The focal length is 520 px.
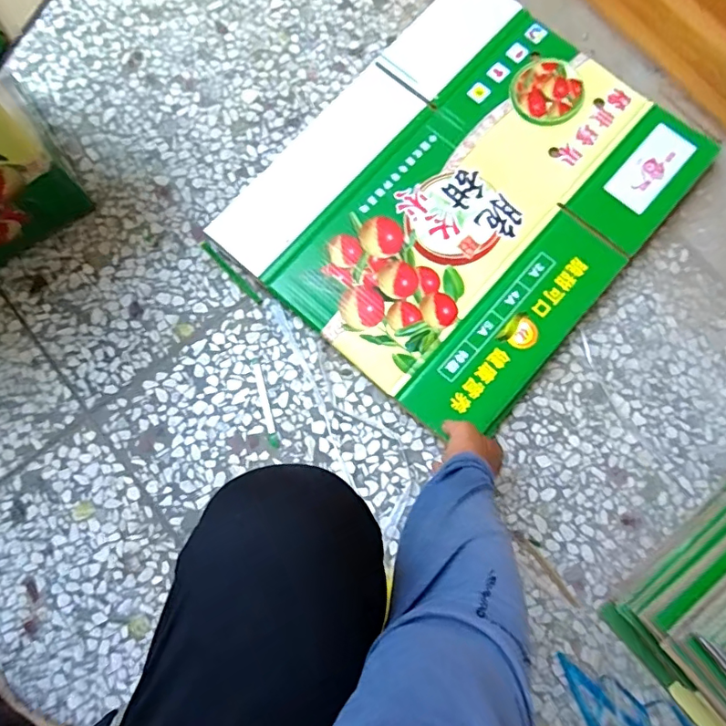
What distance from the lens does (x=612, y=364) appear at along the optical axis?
0.76m

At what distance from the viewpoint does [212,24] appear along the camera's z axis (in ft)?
2.77

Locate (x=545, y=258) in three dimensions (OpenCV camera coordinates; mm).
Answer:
(265, -151, 759)

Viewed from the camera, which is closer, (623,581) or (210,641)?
(210,641)

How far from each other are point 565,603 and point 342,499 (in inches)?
19.86

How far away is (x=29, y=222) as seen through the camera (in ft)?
2.37

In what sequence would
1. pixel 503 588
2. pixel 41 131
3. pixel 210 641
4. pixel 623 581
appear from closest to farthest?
pixel 210 641, pixel 503 588, pixel 623 581, pixel 41 131

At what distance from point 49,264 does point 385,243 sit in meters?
0.50

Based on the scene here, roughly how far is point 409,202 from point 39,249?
0.55 metres

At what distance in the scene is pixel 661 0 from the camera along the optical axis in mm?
794

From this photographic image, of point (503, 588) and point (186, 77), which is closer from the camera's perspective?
point (503, 588)

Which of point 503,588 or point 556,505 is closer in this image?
point 503,588

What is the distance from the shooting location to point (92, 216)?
78.3 centimetres

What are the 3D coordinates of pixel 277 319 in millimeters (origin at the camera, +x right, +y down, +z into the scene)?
(-126, -63, 763)

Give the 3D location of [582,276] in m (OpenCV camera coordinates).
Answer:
(0.316, -0.124, 0.753)

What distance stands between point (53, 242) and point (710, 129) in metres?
1.02

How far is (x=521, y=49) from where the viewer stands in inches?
32.33

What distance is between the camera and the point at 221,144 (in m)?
0.81

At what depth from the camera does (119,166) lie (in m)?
0.79

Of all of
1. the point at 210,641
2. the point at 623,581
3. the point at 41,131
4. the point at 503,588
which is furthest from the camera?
the point at 41,131

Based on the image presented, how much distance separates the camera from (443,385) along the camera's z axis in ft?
2.36

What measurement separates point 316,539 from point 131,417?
1.666 feet

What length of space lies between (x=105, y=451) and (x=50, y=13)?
0.70 meters
